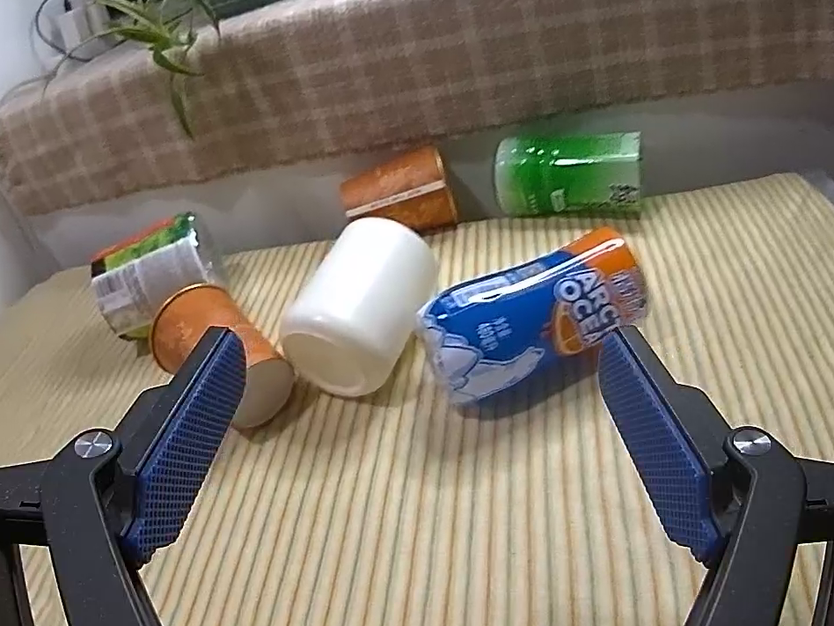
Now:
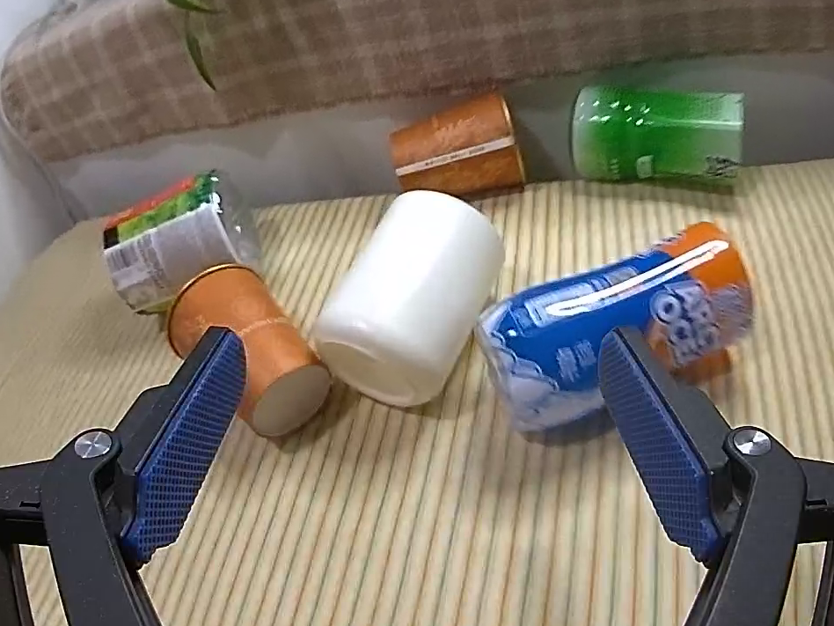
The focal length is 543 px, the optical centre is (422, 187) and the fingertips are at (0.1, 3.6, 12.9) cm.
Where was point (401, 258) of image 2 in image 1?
[355, 268]
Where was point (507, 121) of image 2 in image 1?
[439, 168]
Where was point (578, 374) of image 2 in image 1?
[496, 343]
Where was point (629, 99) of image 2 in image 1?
[542, 144]
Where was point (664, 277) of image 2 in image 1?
[567, 268]
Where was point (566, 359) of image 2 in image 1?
[486, 332]
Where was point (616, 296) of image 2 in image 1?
[527, 285]
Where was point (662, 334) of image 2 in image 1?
[565, 312]
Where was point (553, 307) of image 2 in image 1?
[476, 296]
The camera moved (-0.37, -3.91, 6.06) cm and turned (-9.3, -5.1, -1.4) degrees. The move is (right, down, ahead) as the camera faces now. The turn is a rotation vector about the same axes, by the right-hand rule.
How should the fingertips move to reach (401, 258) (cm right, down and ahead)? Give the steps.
Same point in image 1: (355, 268)
Lens distortion: small
Corrected for the turn = (355, 268) rotated by (9.3, 5.1, 1.4) degrees = (403, 178)
Parallax in y = 178 − 258 = -80 px
Pixels from centre = 178 − 187 = -9 px
Depth = (focal length × move down − pixels from centre × move ahead) / parallax = (543 × (-3.91) − (-9) × 6.06) / (-80) = (-2123.13 − (-54.54)) / (-80) = -2068.59 / (-80) = 25.9 cm
Right of the camera = (x − centre x) × depth / focal length = (401 − 422) × 25.9 / 543 = -1.0 cm
Down from the camera = (y − centre y) × depth / focal length = (258 − 187) × 25.9 / 543 = 3.4 cm
From the fingertips = (right, down, depth) − fingertips = (-1.0, 3.4, 25.9) − (0.1, 3.6, 12.9) = (-1.1, -0.2, 13.0) cm
Between the fingers? no
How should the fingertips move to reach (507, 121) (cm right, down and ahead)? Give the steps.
Same point in image 1: (439, 168)
Lens distortion: small
Corrected for the turn = (439, 168) rotated by (9.3, 5.1, 1.4) degrees = (490, 79)
Parallax in y = 79 − 121 = -42 px
Pixels from centre = 79 − 187 = -108 px
Depth = (focal length × move down − pixels from centre × move ahead) / parallax = (543 × (-3.91) − (-108) × 6.06) / (-42) = (-2123.13 − (-654.48)) / (-42) = -1468.65 / (-42) = 35.0 cm
Right of the camera = (x − centre x) × depth / focal length = (507 − 422) × 35.0 / 543 = 5.5 cm
Down from the camera = (y − centre y) × depth / focal length = (121 − 187) × 35.0 / 543 = -4.3 cm
From the fingertips = (right, down, depth) − fingertips = (5.5, -4.3, 35.0) − (0.1, 3.6, 12.9) = (5.4, -7.9, 22.1) cm
Between the fingers? no
